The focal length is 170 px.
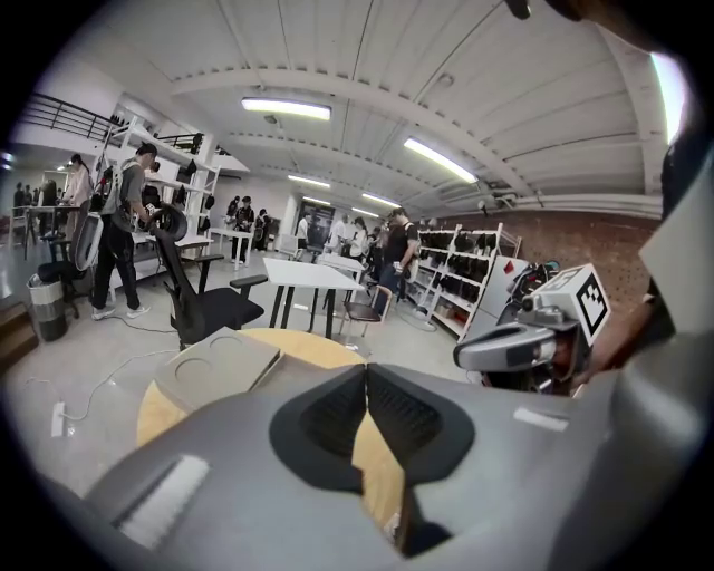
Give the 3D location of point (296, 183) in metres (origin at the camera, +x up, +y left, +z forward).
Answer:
(3.212, 2.064, 4.725)

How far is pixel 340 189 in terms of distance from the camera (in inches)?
186.90

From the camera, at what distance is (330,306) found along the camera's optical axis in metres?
1.41

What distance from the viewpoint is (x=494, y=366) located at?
0.416 feet

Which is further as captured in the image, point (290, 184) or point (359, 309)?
point (290, 184)

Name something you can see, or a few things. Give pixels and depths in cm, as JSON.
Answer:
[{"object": "lid", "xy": [214, 366], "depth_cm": 26.9}]

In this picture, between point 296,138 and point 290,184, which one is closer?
point 296,138

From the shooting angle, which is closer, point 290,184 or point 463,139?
point 463,139

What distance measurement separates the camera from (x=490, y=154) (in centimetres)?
164.3

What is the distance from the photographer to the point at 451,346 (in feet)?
7.76

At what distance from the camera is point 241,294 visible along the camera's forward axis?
0.88 metres

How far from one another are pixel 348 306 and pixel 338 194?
4.33 meters

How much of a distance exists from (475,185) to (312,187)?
14.604 ft

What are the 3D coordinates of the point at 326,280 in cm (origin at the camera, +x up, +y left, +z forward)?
(2.5, 25.9, 124.4)

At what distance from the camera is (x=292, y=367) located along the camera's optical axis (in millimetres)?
399

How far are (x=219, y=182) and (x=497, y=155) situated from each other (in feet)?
24.10

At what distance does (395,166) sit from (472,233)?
6.968 ft

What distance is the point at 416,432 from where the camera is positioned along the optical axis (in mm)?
65
